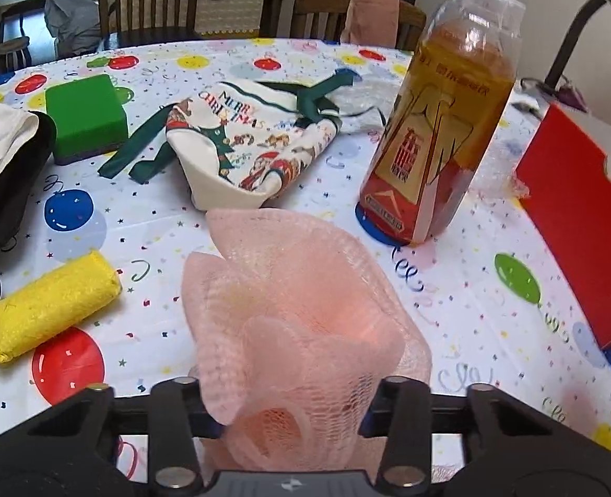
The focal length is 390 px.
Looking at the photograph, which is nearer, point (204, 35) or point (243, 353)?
point (243, 353)

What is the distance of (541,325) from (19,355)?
33.4 centimetres

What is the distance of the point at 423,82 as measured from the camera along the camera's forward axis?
0.20m

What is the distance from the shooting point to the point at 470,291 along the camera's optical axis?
0.26 m

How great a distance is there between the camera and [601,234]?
9.77 inches

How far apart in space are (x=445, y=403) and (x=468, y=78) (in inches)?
6.85

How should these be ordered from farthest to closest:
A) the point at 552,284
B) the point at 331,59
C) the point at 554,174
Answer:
the point at 331,59 > the point at 554,174 > the point at 552,284

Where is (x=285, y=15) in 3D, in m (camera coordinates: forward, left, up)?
(1.791, 0.093, 1.222)

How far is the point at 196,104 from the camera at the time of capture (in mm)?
300

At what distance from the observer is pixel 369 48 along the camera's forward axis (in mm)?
578

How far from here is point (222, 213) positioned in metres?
0.16

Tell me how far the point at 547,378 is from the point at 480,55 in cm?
20.6

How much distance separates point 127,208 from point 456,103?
0.22 meters

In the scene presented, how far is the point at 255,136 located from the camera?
0.31m

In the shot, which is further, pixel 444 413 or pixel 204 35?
pixel 204 35

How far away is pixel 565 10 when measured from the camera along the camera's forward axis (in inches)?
23.81

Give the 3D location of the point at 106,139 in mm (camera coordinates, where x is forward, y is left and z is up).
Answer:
(280, 160, 91)
